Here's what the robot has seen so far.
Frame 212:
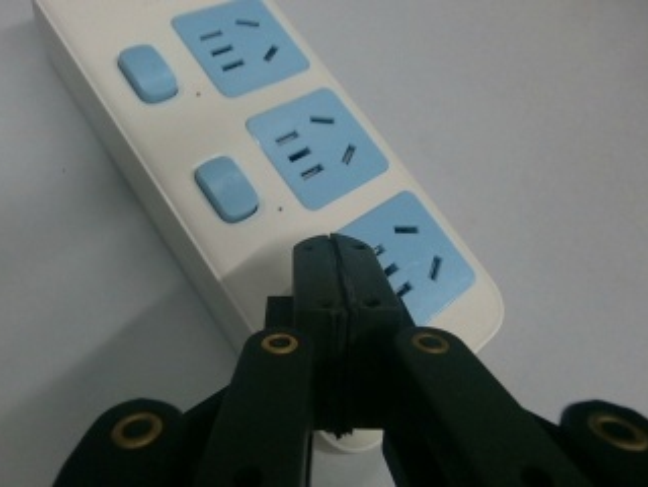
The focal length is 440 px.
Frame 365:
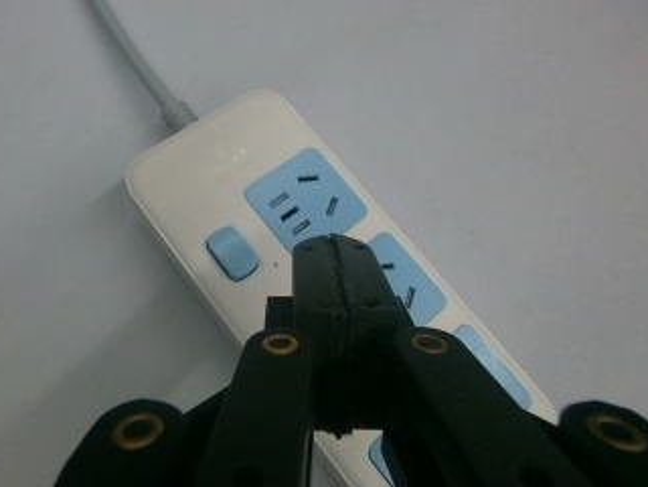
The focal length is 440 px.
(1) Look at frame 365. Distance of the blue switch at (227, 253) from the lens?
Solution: 14.8 centimetres
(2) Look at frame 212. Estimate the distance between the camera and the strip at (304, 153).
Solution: 13.2 centimetres
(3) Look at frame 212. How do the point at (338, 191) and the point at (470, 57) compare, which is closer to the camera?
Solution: The point at (338, 191)
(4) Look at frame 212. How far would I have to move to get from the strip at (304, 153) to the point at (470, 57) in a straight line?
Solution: 13.5 centimetres
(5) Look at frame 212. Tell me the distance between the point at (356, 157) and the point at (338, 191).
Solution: 1.5 centimetres
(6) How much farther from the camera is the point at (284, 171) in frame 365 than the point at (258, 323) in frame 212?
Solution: 5.2 centimetres
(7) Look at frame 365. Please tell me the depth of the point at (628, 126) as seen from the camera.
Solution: 24.3 centimetres
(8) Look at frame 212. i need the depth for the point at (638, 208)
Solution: 21.9 centimetres
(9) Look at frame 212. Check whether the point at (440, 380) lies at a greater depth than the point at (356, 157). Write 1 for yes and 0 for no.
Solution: 0
